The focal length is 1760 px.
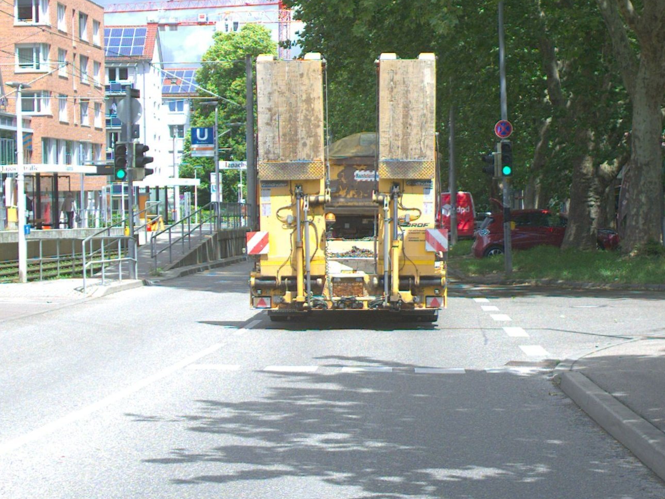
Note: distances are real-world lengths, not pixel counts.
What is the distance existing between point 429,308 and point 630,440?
10509 mm

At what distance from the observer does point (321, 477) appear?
33.7 feet

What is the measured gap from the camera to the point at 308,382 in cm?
1617

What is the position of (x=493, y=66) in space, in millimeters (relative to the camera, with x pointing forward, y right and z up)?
(50044, 4566, 5166)

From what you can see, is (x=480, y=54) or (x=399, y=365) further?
(x=480, y=54)

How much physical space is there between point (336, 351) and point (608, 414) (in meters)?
7.21

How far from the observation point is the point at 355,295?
22.5 metres

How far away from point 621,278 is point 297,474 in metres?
26.7

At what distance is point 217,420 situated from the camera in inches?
515

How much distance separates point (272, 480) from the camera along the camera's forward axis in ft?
33.3

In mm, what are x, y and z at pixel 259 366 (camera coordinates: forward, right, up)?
(17819, -740, -1170)

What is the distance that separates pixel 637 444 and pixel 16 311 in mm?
16782

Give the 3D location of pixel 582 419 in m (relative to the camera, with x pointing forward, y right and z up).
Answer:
(13.42, 1.90, -1.28)

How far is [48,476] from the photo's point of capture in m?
10.3

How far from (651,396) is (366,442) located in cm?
281

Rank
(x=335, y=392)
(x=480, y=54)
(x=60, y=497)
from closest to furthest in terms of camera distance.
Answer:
(x=60, y=497) < (x=335, y=392) < (x=480, y=54)

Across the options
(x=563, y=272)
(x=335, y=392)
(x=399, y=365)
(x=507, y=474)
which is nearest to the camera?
(x=507, y=474)

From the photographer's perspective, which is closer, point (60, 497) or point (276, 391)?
point (60, 497)

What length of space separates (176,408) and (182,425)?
120 centimetres

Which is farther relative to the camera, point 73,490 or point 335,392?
point 335,392

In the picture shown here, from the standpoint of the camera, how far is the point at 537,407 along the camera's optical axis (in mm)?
14106

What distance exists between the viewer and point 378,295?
2247 cm

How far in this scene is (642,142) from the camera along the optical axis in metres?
45.5
